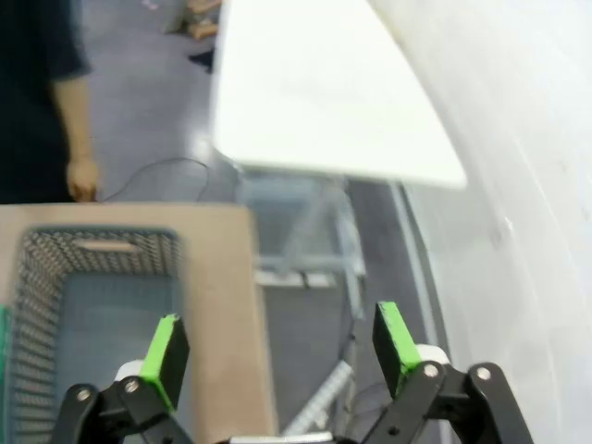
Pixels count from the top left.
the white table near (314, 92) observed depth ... 77 cm
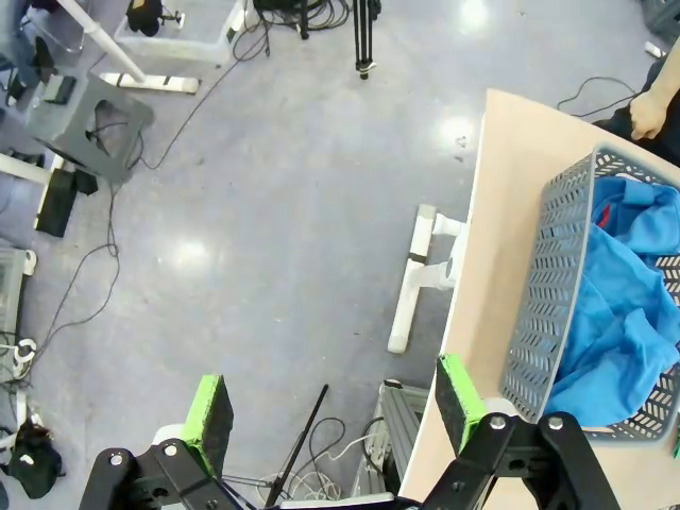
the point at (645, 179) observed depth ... 34 cm
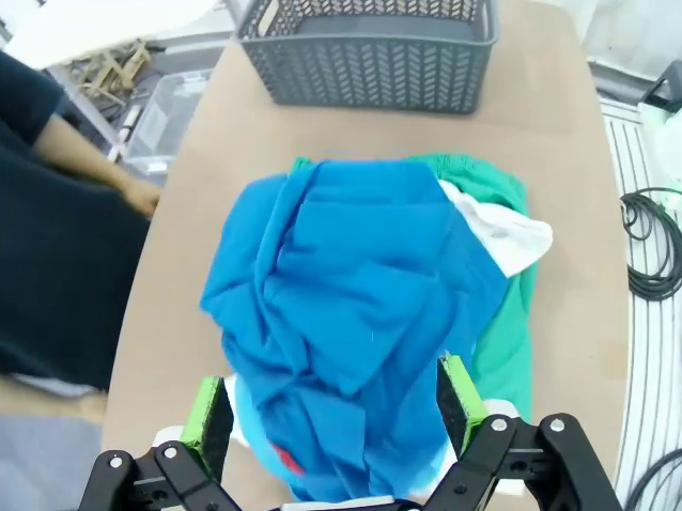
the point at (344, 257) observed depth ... 26 cm
